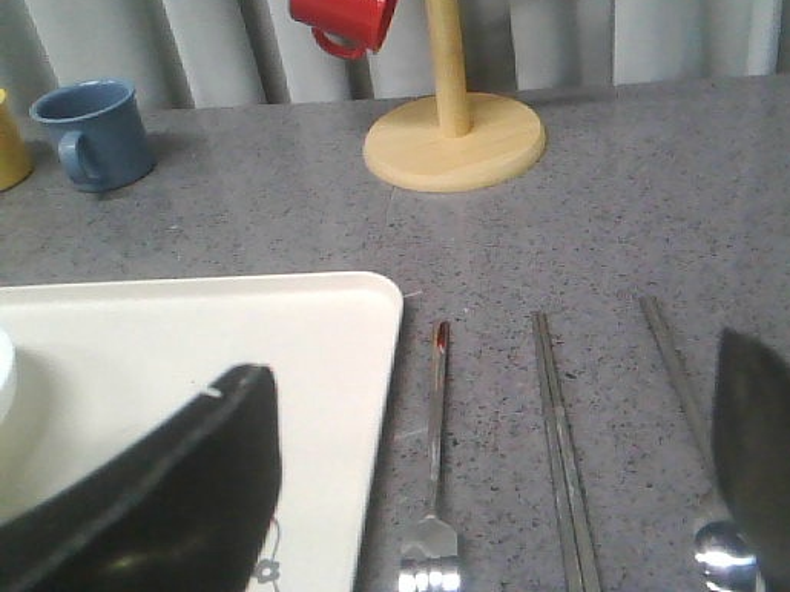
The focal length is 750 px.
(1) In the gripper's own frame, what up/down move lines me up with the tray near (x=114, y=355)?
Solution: Move 15.9 cm down.
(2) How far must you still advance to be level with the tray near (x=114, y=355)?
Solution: Something like 27.5 cm.
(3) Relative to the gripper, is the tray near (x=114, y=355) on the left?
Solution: Yep.
